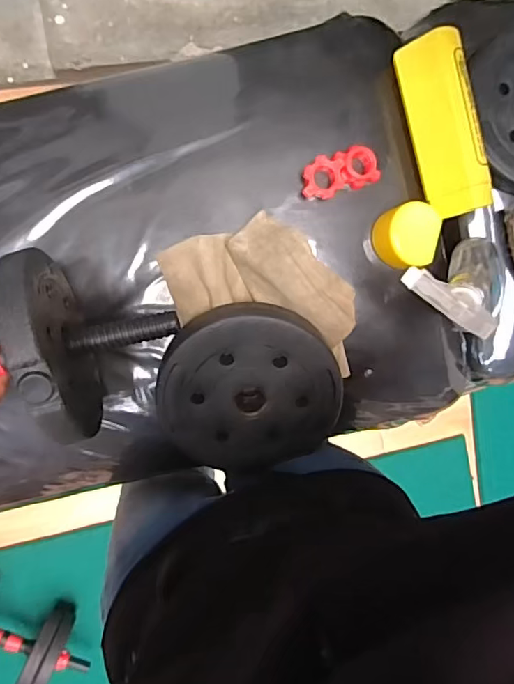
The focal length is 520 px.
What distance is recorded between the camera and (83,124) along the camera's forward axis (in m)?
0.54

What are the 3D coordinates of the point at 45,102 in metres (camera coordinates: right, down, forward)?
(-0.215, -0.244, 0.535)

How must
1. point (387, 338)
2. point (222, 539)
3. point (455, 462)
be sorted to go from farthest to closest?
point (455, 462) → point (387, 338) → point (222, 539)

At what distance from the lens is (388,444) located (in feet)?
4.23

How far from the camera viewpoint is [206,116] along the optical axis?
0.54 metres

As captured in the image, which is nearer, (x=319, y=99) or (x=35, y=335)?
(x=35, y=335)

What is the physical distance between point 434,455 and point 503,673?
3.977 ft

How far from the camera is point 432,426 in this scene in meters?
1.31

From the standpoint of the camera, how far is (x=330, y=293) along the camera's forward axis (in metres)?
0.54

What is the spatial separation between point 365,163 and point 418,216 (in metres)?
0.08

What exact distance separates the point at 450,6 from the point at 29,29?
875mm

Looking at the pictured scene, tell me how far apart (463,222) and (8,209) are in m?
0.51

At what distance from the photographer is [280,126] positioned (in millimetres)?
555

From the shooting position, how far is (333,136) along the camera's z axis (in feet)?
1.84

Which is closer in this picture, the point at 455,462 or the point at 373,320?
the point at 373,320

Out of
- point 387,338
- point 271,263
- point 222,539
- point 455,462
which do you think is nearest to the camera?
point 222,539

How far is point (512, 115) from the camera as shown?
0.58 meters

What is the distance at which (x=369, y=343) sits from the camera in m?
0.57

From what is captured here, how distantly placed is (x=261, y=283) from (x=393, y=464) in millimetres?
917

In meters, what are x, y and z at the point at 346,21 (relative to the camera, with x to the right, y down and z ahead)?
(0.099, -0.351, 0.579)

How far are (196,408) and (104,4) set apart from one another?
943mm

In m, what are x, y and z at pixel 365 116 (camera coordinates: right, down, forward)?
(0.115, -0.240, 0.561)

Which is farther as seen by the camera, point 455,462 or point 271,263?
point 455,462
